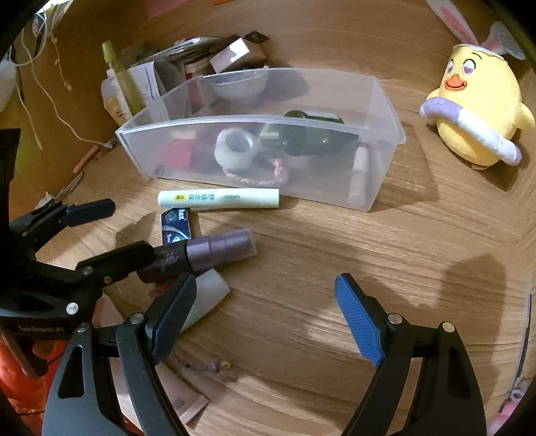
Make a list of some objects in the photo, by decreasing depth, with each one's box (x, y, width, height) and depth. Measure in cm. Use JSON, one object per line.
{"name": "small white box", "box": [210, 38, 56, 35], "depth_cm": 24.1}
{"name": "dark blue small box", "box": [161, 208, 30, 37], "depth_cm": 16.3}
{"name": "pale green tube", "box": [158, 188, 121, 22], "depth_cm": 16.3}
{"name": "white tape roll", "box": [214, 128, 45, 44], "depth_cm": 14.7}
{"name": "purple black tube", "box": [137, 229, 119, 54], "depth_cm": 12.8}
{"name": "green glass bottle", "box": [280, 110, 78, 46], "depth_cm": 12.3}
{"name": "clear plastic bin", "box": [117, 68, 289, 143], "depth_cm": 11.1}

